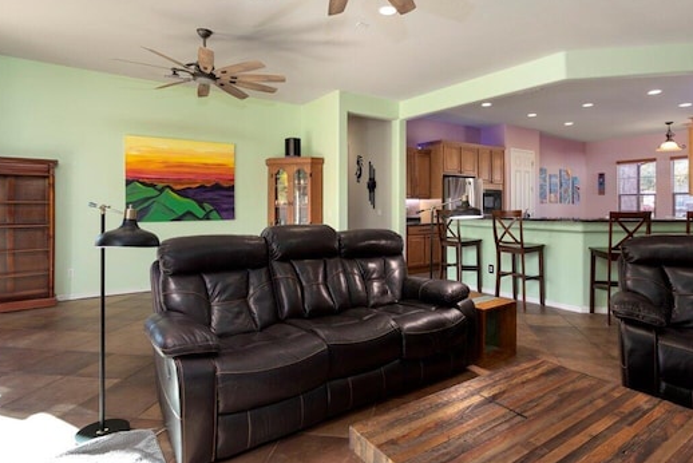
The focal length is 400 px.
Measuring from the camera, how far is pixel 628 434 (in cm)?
140

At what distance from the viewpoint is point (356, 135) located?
252 inches

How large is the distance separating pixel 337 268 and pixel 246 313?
2.53 ft

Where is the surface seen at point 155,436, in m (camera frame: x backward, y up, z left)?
(-2.12, -1.03, 0.96)

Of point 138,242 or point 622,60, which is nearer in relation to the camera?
point 138,242

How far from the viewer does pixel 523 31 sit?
11.4 ft

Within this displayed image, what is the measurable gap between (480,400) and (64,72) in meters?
5.59

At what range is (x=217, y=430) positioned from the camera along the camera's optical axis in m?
1.86

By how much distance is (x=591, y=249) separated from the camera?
4197 mm

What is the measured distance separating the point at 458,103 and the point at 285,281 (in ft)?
11.9

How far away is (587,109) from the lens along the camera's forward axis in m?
6.31

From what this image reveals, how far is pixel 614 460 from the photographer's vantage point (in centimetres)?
126

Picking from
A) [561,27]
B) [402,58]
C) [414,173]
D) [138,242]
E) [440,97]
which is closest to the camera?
[138,242]

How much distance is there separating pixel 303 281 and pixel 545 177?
25.3 ft

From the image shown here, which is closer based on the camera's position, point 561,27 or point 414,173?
point 561,27

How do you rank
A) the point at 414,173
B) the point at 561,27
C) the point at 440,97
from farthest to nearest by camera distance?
the point at 414,173
the point at 440,97
the point at 561,27

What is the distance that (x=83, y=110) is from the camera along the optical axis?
4.91m

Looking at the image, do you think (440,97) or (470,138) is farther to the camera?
(470,138)

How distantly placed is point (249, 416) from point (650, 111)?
7.73 metres

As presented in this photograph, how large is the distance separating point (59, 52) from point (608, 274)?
627cm

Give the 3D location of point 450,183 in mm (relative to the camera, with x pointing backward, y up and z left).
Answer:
(-7075, 865, -1882)

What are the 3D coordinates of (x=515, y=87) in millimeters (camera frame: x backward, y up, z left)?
(-4400, 1649, -1942)

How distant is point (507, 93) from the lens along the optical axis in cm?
453
